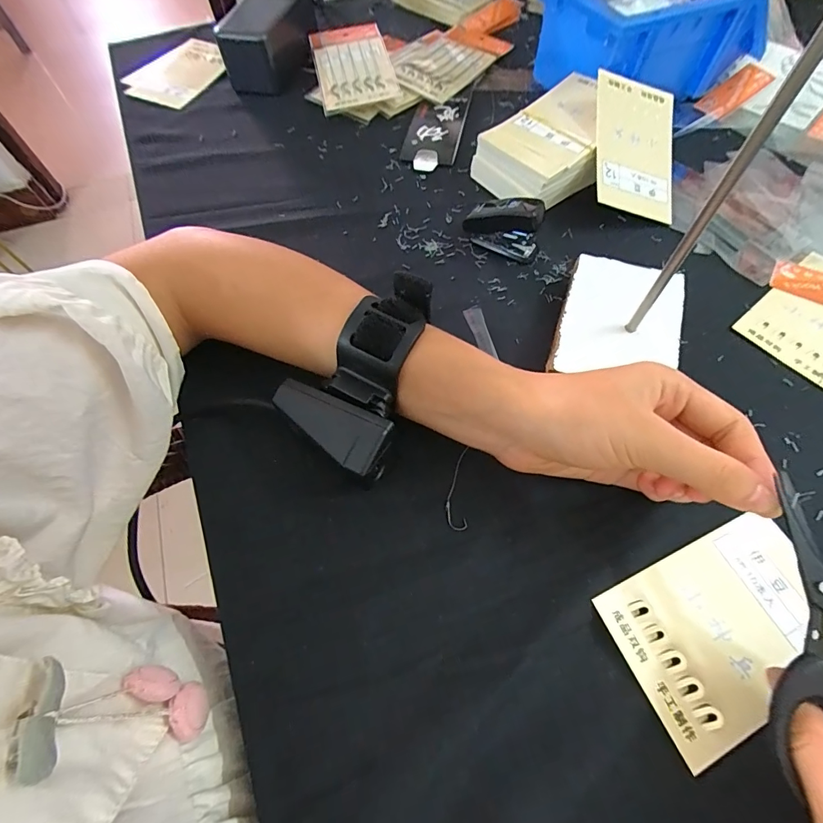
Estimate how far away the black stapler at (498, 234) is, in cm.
29.3
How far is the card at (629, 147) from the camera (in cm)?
31.4
